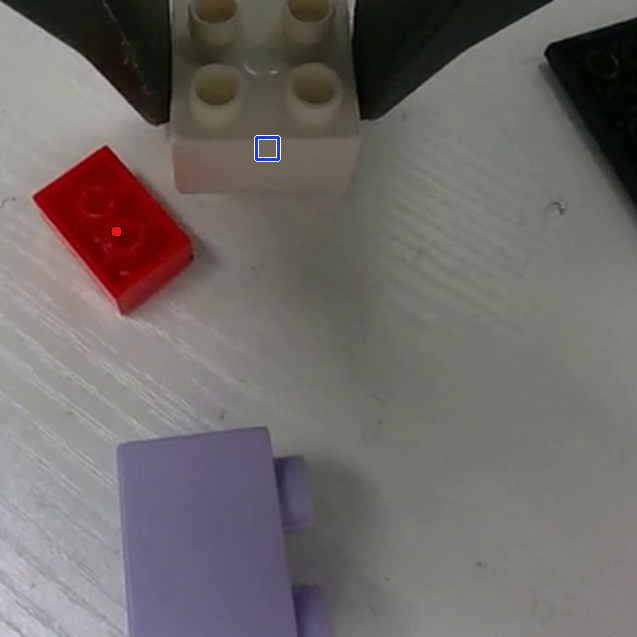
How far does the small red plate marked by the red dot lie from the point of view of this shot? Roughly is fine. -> roughly 13 cm
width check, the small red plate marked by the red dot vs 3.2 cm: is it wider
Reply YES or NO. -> NO
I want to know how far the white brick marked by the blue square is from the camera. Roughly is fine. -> roughly 13 cm
